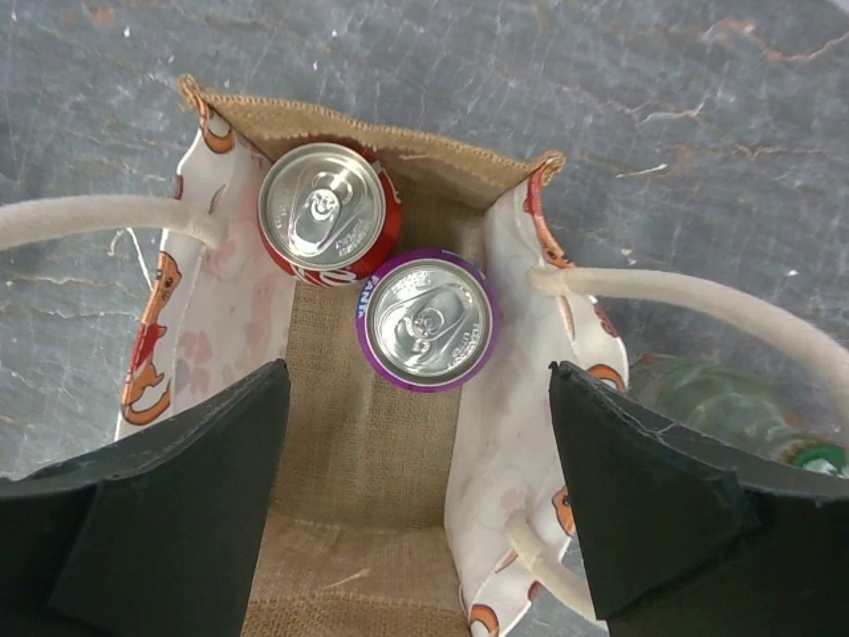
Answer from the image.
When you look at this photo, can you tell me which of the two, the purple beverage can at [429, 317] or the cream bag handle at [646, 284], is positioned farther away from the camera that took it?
purple beverage can
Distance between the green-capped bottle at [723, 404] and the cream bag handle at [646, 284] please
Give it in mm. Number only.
80
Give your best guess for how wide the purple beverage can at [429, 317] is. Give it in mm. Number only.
61
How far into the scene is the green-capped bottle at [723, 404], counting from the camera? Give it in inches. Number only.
8.2
